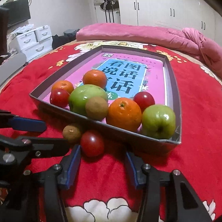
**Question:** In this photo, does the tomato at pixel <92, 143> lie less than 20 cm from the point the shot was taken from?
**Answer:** yep

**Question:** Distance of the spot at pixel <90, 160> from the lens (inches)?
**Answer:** It's about 4.2 in away.

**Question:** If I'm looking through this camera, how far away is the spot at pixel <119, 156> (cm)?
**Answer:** 11.0 cm from the camera.

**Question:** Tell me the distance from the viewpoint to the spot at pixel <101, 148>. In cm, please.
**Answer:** 10.5 cm from the camera.

